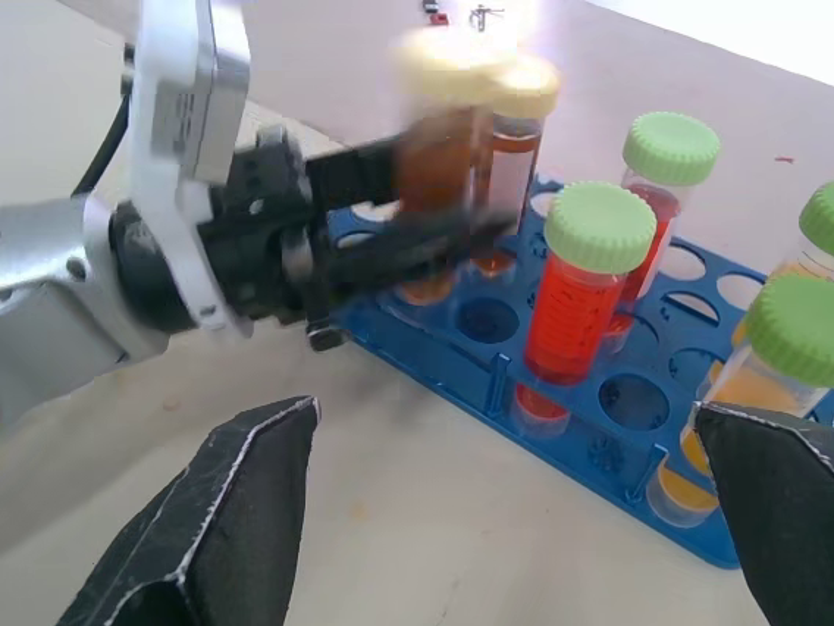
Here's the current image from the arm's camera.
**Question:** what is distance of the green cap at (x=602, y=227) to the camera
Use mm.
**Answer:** ~182 mm

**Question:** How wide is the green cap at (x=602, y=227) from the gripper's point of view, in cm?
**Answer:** ~3.4 cm

